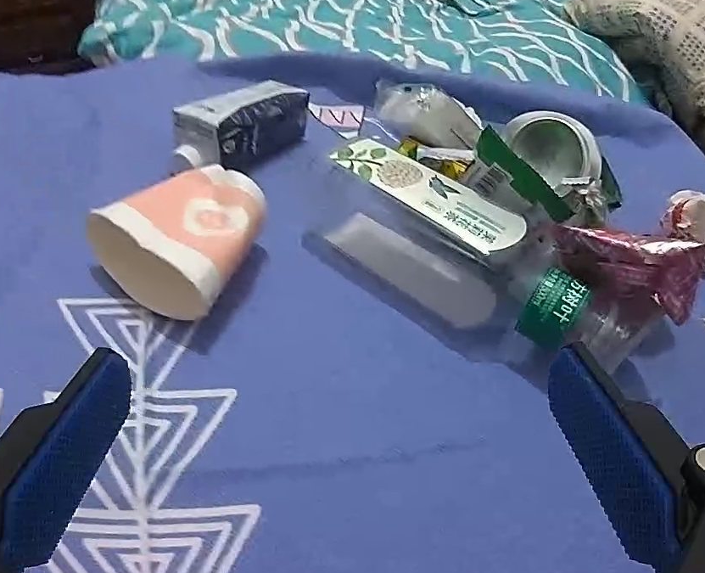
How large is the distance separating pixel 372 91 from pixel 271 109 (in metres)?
0.193

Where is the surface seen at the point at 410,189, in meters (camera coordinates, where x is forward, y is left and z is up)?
(0.282, -0.032, 0.053)

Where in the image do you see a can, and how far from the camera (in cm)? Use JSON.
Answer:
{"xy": [547, 148], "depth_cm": 27.7}

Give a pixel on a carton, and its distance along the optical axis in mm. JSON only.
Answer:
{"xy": [243, 123], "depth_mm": 358}

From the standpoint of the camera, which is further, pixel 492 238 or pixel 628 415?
pixel 492 238

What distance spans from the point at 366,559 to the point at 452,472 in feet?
0.193

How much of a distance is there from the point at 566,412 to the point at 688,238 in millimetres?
340

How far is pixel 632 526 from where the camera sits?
0.075 m

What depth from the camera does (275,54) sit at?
0.529 m

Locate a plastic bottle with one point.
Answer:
(467, 268)

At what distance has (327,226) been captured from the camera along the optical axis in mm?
347

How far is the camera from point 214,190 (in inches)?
11.27

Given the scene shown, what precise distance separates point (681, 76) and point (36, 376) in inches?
35.78

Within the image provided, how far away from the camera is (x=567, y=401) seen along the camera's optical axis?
0.350 feet

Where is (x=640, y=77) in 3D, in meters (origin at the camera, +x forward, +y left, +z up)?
(0.807, -0.544, 0.370)

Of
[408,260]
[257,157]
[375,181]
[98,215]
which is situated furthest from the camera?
[257,157]

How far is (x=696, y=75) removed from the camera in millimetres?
646

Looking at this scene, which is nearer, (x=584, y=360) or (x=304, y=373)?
(x=584, y=360)

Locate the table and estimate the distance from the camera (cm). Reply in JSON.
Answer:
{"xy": [357, 490], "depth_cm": 21.5}

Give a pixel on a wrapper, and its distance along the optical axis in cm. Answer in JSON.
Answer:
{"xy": [633, 266], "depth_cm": 23.1}

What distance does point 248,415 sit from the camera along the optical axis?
0.235m

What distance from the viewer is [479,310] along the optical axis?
307mm

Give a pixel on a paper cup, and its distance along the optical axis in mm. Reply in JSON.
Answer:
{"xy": [176, 238], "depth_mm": 253}
